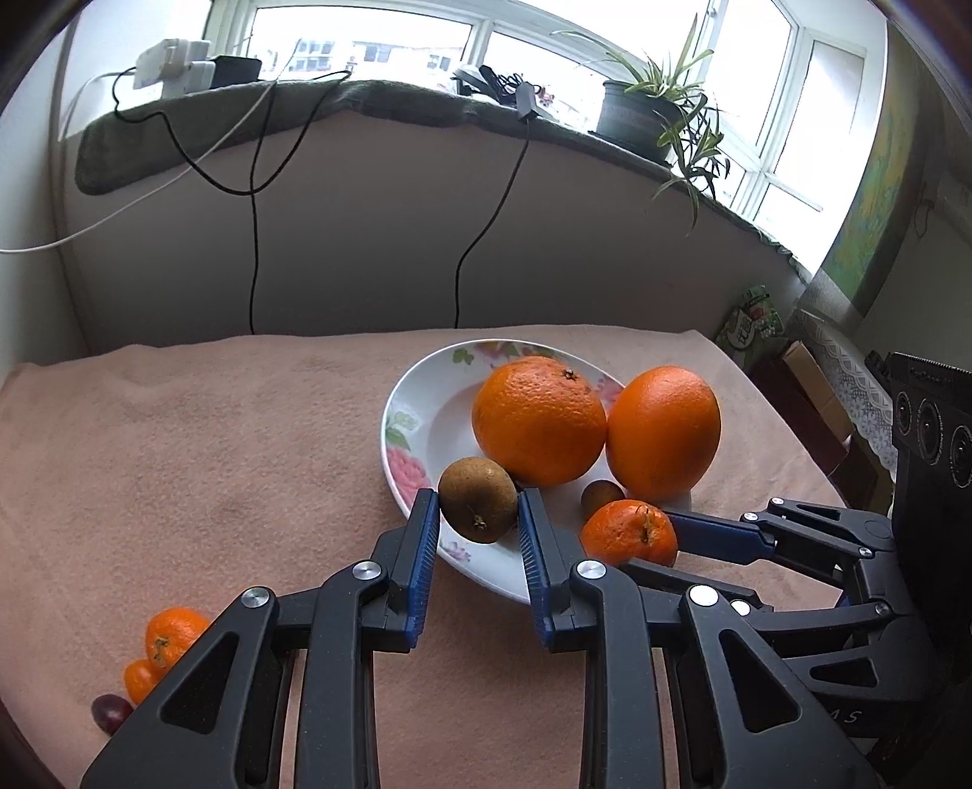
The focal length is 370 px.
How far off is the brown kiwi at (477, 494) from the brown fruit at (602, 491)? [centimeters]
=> My estimate is 10.2 centimeters.
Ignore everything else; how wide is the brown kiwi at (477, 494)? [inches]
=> Close to 1.0 inches.
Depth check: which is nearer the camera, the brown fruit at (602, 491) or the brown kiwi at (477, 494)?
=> The brown kiwi is in front.
